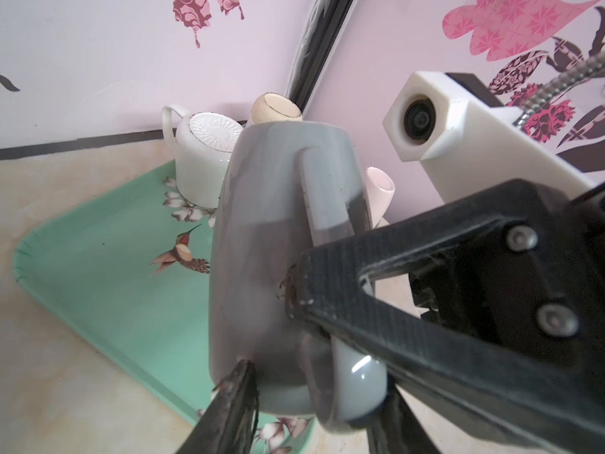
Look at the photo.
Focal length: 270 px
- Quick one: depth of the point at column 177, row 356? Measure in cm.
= 25.1
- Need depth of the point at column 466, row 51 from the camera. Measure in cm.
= 44.5
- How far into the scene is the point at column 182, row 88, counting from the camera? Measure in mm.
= 447
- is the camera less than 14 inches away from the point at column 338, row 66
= No
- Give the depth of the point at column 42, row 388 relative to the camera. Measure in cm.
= 20.5
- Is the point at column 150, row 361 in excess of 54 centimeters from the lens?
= No
